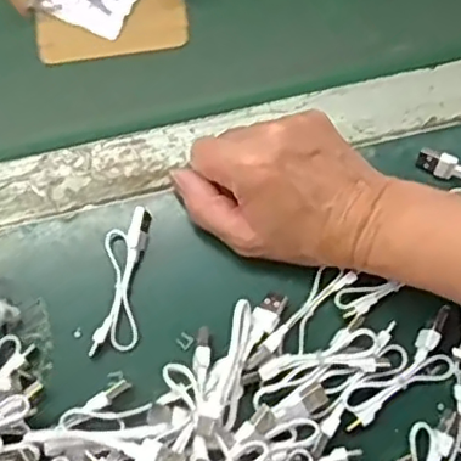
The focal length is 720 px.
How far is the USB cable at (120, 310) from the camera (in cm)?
39.2
